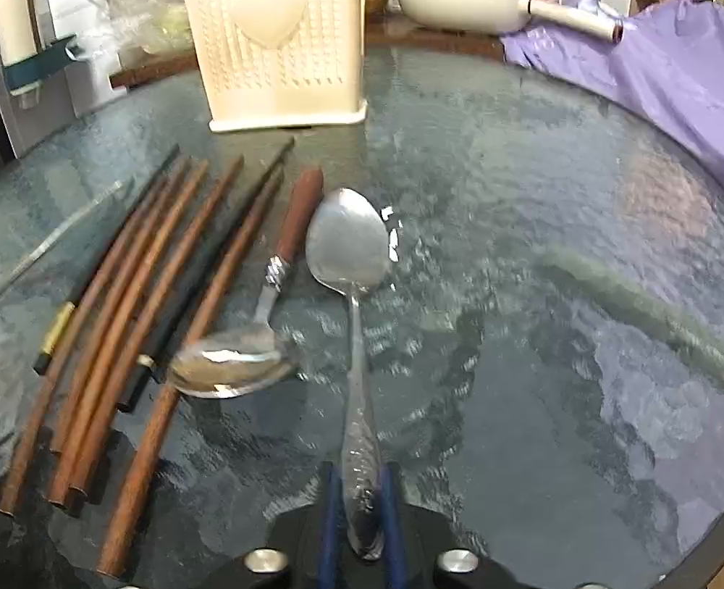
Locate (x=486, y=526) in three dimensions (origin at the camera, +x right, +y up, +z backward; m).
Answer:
(0.038, -0.069, -0.117)

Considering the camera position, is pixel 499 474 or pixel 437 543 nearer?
pixel 437 543

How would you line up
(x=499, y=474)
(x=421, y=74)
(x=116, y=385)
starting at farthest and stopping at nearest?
(x=421, y=74)
(x=116, y=385)
(x=499, y=474)

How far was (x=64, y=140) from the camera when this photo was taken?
1.452 feet

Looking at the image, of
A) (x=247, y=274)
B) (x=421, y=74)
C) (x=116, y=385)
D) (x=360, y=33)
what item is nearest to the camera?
(x=116, y=385)

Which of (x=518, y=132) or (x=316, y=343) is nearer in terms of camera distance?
(x=316, y=343)

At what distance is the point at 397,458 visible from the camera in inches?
5.37

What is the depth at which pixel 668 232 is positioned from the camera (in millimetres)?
242

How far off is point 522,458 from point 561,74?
798mm

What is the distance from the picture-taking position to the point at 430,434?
0.143 m

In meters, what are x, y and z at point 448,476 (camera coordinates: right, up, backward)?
(0.028, -0.057, -0.131)

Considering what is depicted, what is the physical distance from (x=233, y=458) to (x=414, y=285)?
4.27 inches

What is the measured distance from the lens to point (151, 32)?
74.6 centimetres

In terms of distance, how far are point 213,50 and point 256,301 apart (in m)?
0.249

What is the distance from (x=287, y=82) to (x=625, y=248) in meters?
0.278

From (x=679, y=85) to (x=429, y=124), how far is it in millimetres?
594

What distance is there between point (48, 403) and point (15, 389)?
1.40 inches

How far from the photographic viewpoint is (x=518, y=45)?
0.736 m

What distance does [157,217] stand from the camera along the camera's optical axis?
251 mm

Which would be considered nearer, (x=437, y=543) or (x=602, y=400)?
(x=437, y=543)

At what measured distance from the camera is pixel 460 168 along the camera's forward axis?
11.51 inches

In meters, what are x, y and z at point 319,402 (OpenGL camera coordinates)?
(-0.015, -0.038, -0.154)

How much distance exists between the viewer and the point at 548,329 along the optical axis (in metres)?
0.178
